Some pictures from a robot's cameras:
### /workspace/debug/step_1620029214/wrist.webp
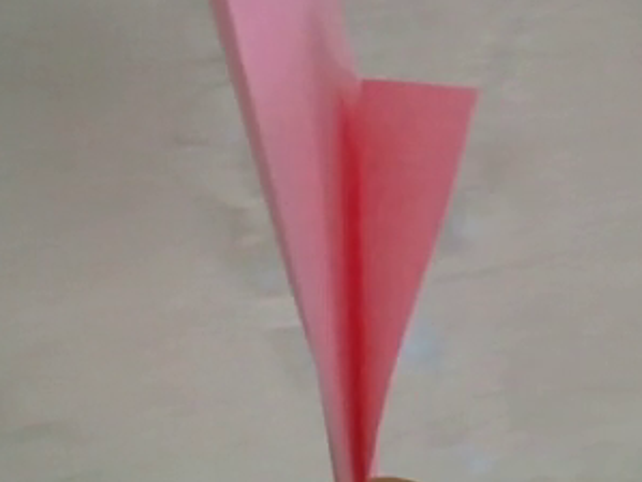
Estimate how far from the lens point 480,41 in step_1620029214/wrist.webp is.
About 0.289m.

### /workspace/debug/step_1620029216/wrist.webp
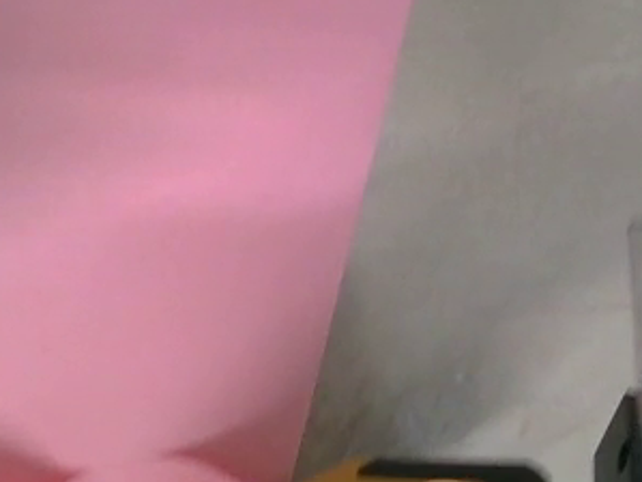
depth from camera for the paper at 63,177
About 0.126m.

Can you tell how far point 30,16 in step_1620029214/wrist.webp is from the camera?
About 0.245m.

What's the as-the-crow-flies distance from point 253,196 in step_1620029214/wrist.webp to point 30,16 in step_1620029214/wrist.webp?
It comes to 0.084m.

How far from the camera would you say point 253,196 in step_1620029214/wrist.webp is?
Depth: 0.261m.

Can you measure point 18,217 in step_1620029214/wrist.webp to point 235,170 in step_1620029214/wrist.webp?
Approximately 0.064m.

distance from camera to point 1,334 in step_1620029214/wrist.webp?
Point 1,334 in step_1620029214/wrist.webp sits about 0.236m away.

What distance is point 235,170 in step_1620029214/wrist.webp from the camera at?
Point 235,170 in step_1620029214/wrist.webp sits about 0.259m away.

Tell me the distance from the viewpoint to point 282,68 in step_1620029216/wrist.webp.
Depth: 0.146m.

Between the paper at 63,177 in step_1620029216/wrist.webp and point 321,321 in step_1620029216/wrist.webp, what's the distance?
About 0.068m.

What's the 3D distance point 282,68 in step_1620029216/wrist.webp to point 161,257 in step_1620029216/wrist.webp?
Somewhere around 0.039m.

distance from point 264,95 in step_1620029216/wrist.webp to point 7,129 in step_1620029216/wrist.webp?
Estimated: 0.045m.

